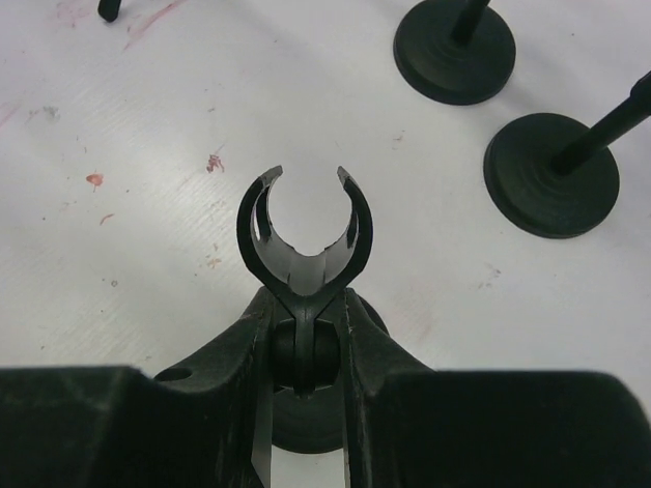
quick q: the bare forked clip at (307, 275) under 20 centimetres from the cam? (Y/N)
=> Y.
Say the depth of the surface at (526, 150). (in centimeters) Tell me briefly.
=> The depth of the surface at (526, 150) is 33.1 centimetres.
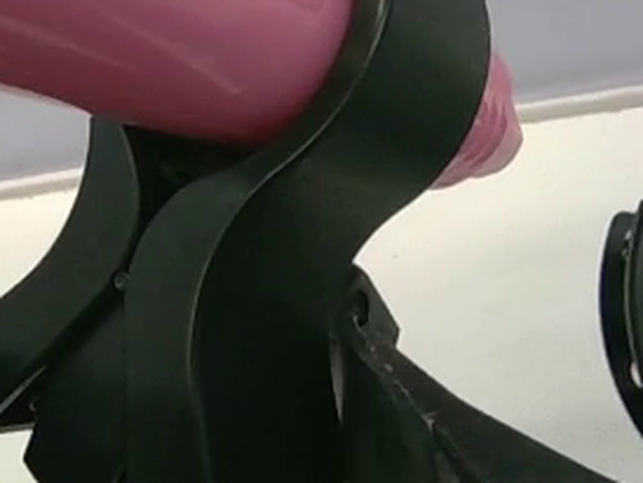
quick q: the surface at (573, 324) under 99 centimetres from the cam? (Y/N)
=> Y.
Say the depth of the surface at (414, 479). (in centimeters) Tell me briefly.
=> The depth of the surface at (414, 479) is 10.6 centimetres.
